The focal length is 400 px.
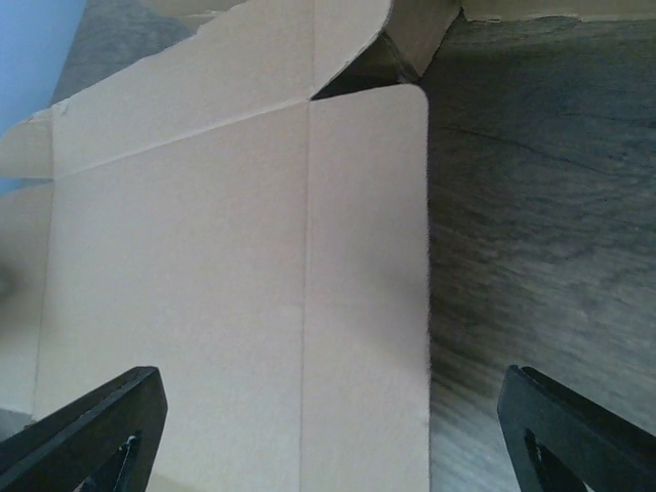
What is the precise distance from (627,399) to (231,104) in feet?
0.721

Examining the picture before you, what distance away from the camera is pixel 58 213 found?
0.984 ft

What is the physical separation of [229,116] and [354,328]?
126mm

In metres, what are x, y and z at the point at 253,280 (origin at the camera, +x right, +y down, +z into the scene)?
(-0.033, 0.016, 0.183)

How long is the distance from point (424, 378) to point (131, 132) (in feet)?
0.760

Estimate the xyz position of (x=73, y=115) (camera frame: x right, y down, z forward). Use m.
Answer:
(-0.191, -0.099, 0.300)

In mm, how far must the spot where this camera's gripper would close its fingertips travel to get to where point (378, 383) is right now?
49

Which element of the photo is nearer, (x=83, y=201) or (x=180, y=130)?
(x=180, y=130)

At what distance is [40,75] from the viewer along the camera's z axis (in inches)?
23.17

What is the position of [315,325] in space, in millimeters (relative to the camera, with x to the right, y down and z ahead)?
(-4, 32, 160)

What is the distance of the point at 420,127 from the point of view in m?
0.139

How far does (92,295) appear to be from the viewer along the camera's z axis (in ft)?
0.867

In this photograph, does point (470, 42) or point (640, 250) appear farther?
point (470, 42)

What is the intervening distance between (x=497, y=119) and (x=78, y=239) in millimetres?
282

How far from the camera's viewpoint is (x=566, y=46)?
7.70 inches

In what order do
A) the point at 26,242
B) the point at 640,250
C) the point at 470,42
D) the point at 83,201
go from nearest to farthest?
the point at 640,250, the point at 470,42, the point at 83,201, the point at 26,242

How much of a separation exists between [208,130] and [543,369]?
0.200 metres

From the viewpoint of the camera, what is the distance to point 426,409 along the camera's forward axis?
12.7cm

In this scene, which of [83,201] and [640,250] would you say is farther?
[83,201]

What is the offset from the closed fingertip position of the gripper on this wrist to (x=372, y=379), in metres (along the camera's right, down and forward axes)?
(0.015, 0.013, 0.045)

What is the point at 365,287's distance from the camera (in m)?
0.147

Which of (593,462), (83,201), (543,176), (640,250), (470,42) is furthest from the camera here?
(83,201)

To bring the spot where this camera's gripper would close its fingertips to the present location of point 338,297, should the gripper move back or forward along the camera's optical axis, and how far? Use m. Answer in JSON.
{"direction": "forward", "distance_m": 0.059}

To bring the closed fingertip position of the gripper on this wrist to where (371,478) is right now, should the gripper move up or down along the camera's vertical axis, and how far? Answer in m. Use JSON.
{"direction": "down", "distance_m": 0.046}

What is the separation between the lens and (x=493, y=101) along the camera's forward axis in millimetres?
211

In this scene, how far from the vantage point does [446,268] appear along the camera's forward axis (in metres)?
0.208

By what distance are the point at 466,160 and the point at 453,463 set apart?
152mm
